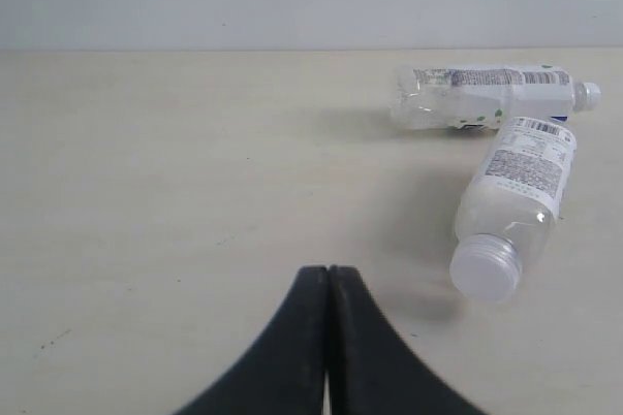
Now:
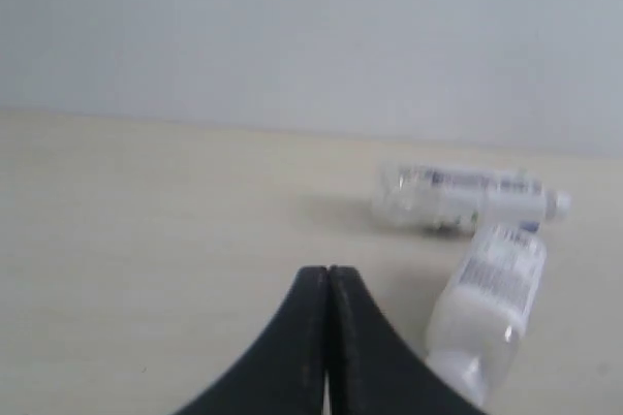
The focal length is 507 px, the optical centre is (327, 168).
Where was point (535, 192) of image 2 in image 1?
[562, 82]
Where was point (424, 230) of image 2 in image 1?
[446, 130]
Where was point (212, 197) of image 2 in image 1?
[226, 117]
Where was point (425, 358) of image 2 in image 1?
[454, 252]
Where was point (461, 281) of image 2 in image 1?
[486, 174]
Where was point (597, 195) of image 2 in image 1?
out of view
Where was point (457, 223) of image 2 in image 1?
[480, 121]
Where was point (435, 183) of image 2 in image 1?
[454, 84]
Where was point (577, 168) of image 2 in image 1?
[605, 58]
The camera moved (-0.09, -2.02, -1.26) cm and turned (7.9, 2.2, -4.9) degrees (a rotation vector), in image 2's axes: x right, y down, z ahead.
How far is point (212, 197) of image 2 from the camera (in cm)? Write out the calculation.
Match in image 1: (226, 117)
Lens distortion: small
Corrected for the turn = (226, 117) rotated by (-7.9, -2.2, 4.9) degrees = (208, 178)
Parallax in y = 178 - 197 = -19 px
Pixels from centre = 178 - 168 = 10 px
Depth = (focal length * move down - pixels from centre * move ahead) / parallax = (507 * (-2.02) - 10 * (-1.26)) / (-19) = (-1024.14 - (-12.6)) / (-19) = -1011.54 / (-19) = 53.2 cm
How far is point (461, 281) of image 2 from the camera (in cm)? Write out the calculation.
Match in image 1: (486, 174)
Lens distortion: small
Corrected for the turn = (486, 174) rotated by (-7.9, -2.2, 4.9) degrees = (463, 257)
Parallax in y = 257 - 281 = -24 px
Pixels from centre = 257 - 168 = 89 px
Depth = (focal length * move down - pixels from centre * move ahead) / parallax = (507 * (-2.02) - 89 * (-1.26)) / (-24) = (-1024.14 - (-112.14)) / (-24) = -912 / (-24) = 38.0 cm
